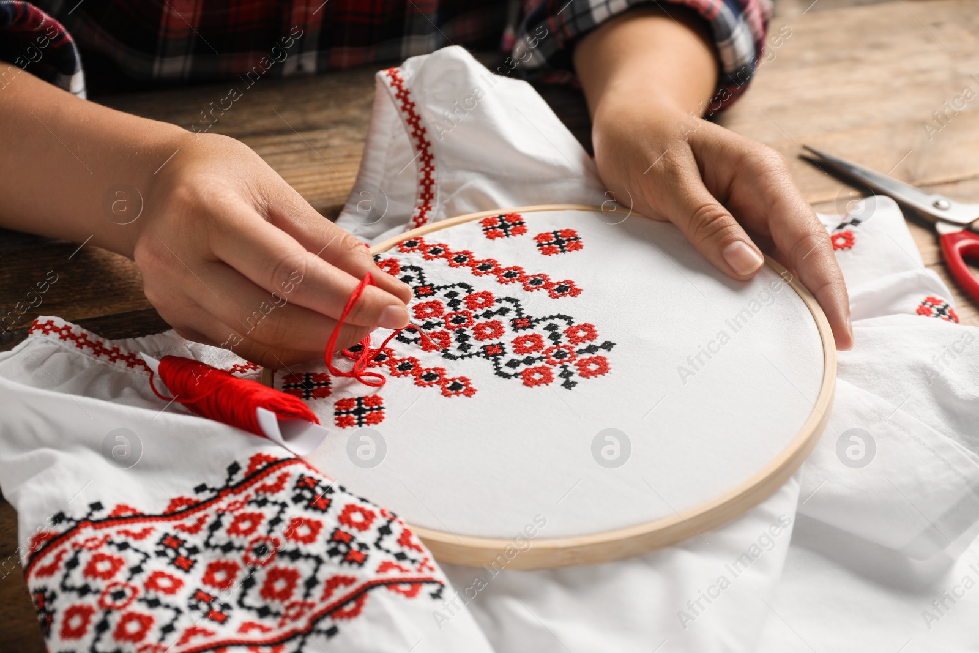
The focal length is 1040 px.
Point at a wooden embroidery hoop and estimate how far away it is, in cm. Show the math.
Position in the image: (654, 528)
Edge pixels: (411, 528), (822, 426)
Size in pixels = √((822 − 411)² + (528 − 426)²) = 423 px
True size ≈ 14.7 cm
Depth = focal length × true size ÷ size in pixels = 1040 × 14.7 ÷ 423 = 36.1 cm
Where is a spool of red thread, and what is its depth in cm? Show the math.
Position in the image: (238, 402)
Edge pixels: (142, 355), (324, 436)
Size in pixels = √((324 − 142)² + (436 − 355)²) = 199 px
True size ≈ 7.4 cm
Depth = focal length × true size ÷ size in pixels = 1040 × 7.4 ÷ 199 = 38.7 cm
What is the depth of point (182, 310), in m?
0.424
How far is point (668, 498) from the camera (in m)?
0.366
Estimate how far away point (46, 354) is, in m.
0.418
